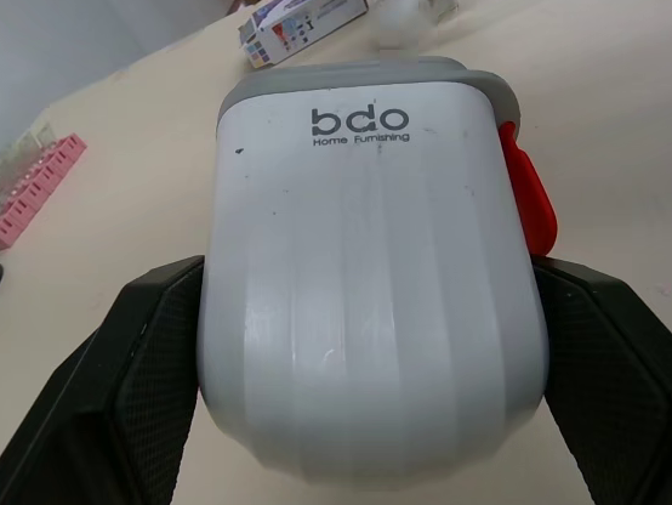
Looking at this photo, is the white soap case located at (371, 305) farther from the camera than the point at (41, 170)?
No

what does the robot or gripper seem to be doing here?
it seems to be gripping a white plastic container above a pale table.

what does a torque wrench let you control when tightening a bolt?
how much torque is applied

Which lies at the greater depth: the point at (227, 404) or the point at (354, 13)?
point at (354, 13)

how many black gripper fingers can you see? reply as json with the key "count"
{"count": 2}

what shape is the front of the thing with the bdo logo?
a rectangle with rounded corners

